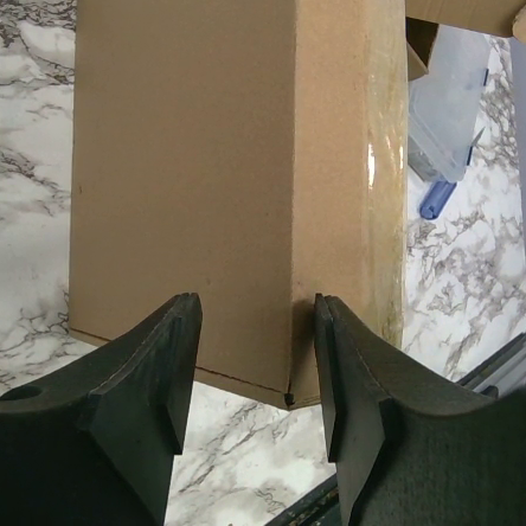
Query: How far do the fingertips need to slide left or right to match up with the box located at (239, 165)?
Result: 0.6 cm to the left
Query: How far is the box located at (239, 165) from where the picture was taken?
Result: About 16.5 cm
